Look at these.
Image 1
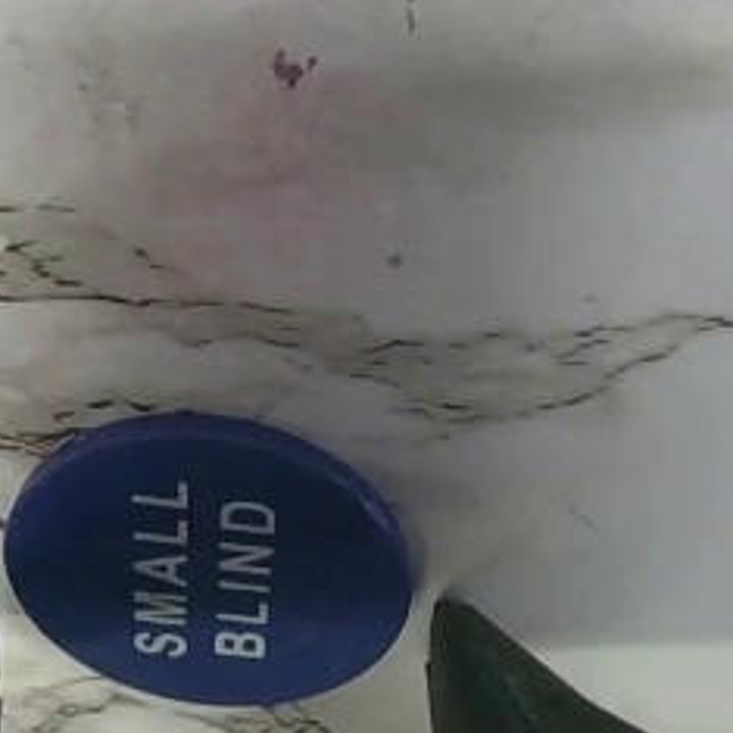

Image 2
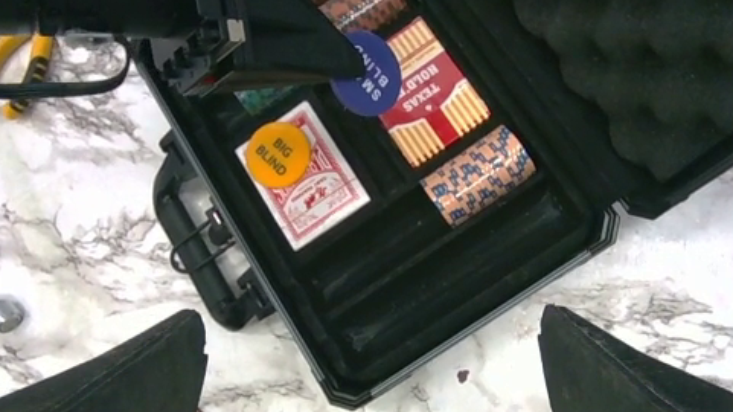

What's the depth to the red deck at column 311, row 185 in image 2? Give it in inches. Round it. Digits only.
17
